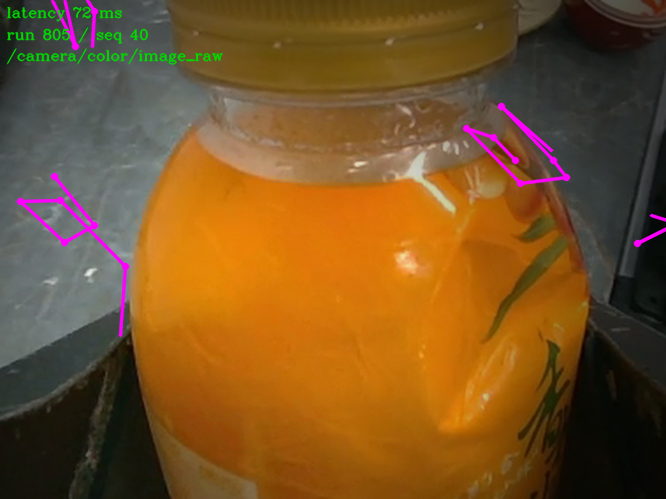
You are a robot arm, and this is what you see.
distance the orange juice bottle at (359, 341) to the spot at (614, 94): 63.0 centimeters
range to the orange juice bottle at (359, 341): 7.2 centimeters
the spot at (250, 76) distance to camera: 6.7 centimeters
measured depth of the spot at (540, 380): 8.5 centimeters
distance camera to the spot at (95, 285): 49.1 centimeters
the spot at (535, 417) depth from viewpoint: 7.0 centimeters
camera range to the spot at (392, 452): 7.4 centimeters
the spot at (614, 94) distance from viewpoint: 62.3 centimeters
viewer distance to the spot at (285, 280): 7.1 centimeters
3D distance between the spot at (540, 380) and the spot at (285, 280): 3.6 centimeters
